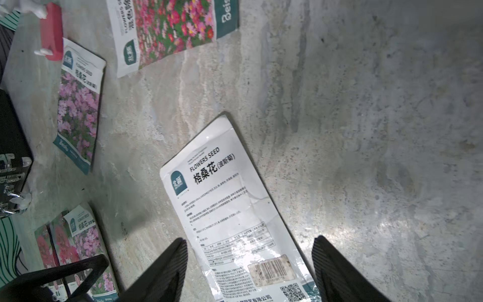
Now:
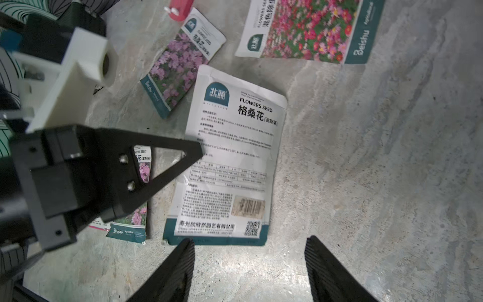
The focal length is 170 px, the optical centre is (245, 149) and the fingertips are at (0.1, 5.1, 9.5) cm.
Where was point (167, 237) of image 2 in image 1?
out of view
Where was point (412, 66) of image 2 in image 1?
[287, 8]
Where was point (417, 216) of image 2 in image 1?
[348, 195]
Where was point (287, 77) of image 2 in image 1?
[173, 80]
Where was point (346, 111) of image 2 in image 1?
[240, 96]
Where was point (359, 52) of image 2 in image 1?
[227, 16]
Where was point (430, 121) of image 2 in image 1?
[327, 72]
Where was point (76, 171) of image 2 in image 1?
out of view
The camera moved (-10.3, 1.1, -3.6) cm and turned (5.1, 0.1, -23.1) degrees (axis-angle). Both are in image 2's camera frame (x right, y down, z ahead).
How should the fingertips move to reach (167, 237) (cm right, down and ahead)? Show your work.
Match in image 1: out of view, so can't triangulate
Estimated depth ≈ 17.0 cm
Right of the camera ≈ -7.9 cm
Down from the camera ≈ 8.3 cm
Offset = (right, down, depth) - fingertips = (-7.9, 8.3, 17.0) - (0.1, 5.1, 9.5) = (-8.0, 3.2, 7.5) cm
Between the fingers? no
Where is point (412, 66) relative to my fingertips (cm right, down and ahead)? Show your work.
Match in image 1: (287, 8)
Lens distortion: small
With the camera's turn undone = (287, 8) rotated by (-5.1, -0.1, 23.1) degrees = (330, 57)
Shift in x = 330 - 412 = -82 px
Pixels from centre = 330 - 245 = 85 px
Depth = (focal length · move right - pixels from centre · move ahead) / shift = (170 · (-10.3) - 85 · (-3.6)) / (-82) = (-1751 - (-306)) / (-82) = -1445 / (-82) = 17.6 cm
Right of the camera ≈ 17.4 cm
Down from the camera ≈ -8.0 cm
Offset = (right, down, depth) - fingertips = (17.4, -8.0, 17.6) - (0.1, 5.1, 9.5) = (17.3, -13.1, 8.1) cm
Between the fingers? no
